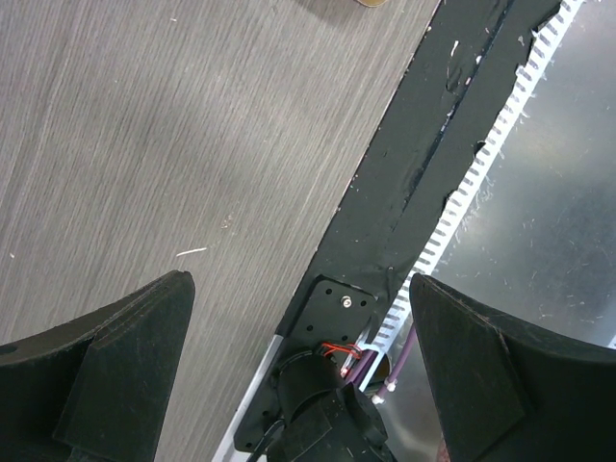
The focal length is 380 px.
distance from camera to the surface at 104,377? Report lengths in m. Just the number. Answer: 0.084
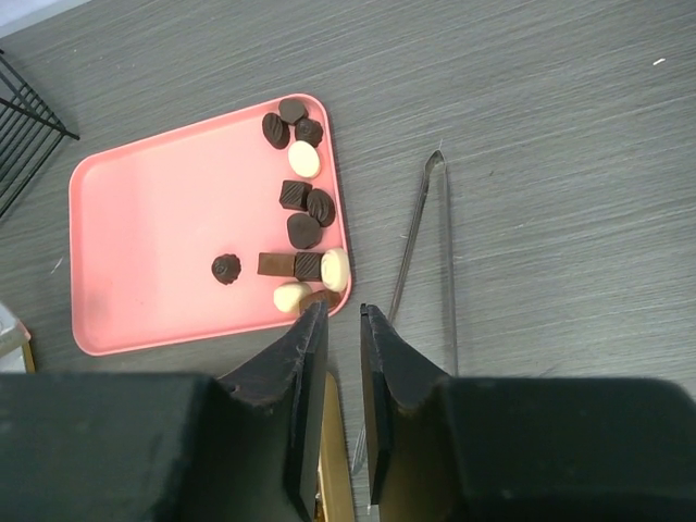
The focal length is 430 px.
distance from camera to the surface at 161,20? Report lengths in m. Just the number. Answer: 0.490
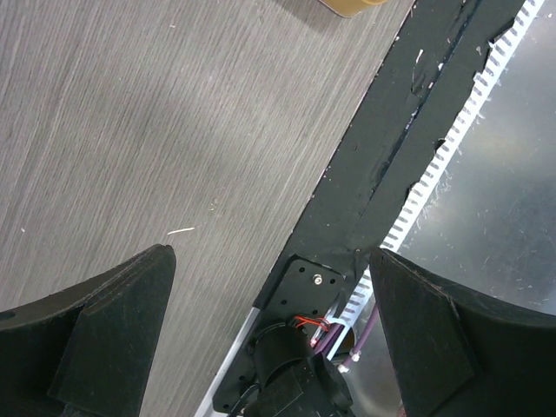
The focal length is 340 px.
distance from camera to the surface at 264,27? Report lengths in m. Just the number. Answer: 0.281
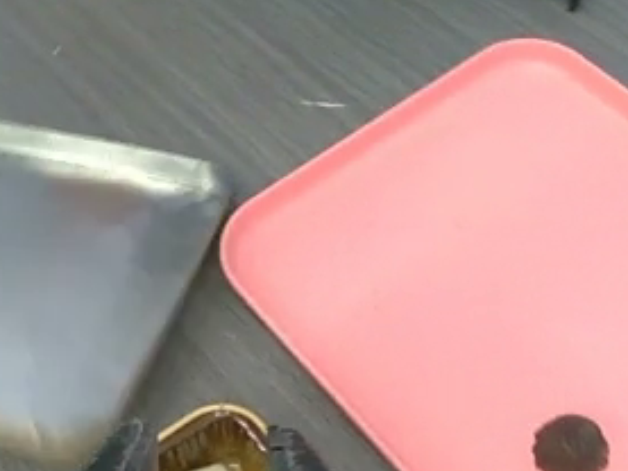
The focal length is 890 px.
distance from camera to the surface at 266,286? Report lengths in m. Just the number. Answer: 0.415
